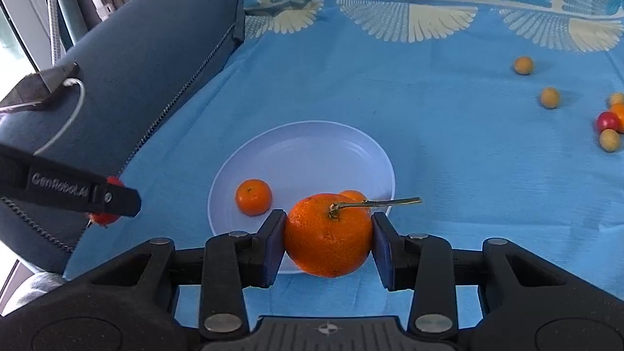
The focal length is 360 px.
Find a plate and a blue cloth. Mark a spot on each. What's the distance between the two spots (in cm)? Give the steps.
Plate: at (302, 159), depth ≈ 41.1 cm
Blue cloth: at (494, 163), depth ≈ 36.6 cm
Difference in the image plane ≈ 21.2 cm
Depth difference = 41.1 − 36.6 = 4.5 cm
Total distance = √(difference in the image plane² + depth difference²) = √(21.2² + 4.5²) = 21.7 cm
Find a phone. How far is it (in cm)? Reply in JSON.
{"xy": [37, 90], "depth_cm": 34.4}
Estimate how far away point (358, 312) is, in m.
0.280
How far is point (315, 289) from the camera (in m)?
0.302
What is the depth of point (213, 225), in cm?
33.9
